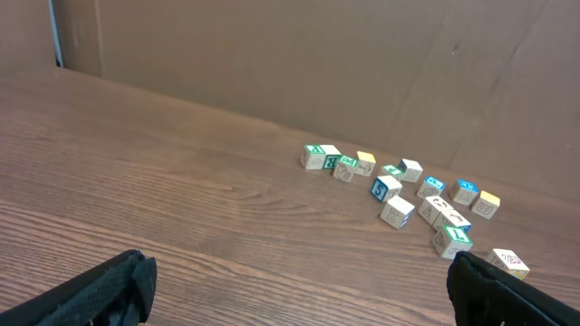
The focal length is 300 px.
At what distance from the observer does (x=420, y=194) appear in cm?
49.3

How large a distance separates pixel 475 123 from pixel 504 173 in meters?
0.142

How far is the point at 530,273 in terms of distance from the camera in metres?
0.389

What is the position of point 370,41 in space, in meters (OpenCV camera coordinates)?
(0.144, -0.224, 0.534)

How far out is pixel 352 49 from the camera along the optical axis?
0.545 m

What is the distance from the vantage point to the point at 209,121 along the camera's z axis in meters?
0.559

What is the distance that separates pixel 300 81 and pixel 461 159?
37.8 centimetres

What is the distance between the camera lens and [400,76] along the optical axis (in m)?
0.556

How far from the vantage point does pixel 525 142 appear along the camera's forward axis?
58.6 cm

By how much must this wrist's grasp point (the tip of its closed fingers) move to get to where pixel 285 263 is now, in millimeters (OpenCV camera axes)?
(-5, 71, 216)

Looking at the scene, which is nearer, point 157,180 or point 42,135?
point 157,180

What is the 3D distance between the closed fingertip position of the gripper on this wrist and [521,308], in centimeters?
6.0

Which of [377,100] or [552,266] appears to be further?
[377,100]

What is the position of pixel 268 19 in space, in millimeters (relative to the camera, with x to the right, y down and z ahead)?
(-42, -268, 544)

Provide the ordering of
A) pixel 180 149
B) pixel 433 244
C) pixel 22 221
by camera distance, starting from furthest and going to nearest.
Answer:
pixel 180 149 → pixel 433 244 → pixel 22 221

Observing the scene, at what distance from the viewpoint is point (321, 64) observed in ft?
1.863

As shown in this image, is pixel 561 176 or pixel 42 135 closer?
pixel 42 135

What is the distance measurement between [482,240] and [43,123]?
0.666m

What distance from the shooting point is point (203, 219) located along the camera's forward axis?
33.7 cm

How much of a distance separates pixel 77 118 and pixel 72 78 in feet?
0.616

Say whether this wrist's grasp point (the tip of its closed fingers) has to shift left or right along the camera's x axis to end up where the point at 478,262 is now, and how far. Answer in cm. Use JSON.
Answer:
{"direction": "right", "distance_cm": 5.2}

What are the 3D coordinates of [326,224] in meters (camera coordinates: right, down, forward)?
(0.046, 0.078, 0.380)

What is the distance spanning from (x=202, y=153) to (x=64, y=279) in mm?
246

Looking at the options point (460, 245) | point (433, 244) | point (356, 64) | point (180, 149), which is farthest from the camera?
point (356, 64)

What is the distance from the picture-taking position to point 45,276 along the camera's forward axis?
0.791ft

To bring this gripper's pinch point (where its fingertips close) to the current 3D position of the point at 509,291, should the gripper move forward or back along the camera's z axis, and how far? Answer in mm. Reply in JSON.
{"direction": "back", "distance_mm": 29}

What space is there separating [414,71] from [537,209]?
354 mm
